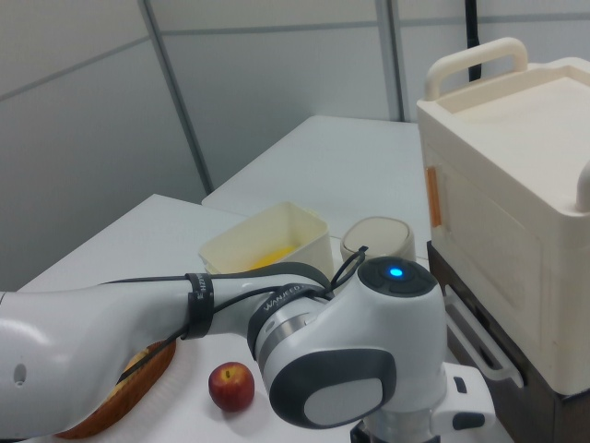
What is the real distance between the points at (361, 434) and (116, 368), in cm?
33.2
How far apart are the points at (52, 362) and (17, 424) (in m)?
0.049
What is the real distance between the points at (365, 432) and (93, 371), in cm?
35.8
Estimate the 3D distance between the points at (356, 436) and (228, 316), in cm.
23.0
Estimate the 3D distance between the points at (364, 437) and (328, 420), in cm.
20.3
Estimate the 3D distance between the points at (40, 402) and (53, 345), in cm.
4.0
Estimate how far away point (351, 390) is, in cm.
47.0
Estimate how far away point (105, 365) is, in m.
0.427
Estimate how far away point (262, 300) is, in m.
0.549
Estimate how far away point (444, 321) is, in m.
0.500
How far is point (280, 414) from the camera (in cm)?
49.0
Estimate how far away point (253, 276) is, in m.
0.572
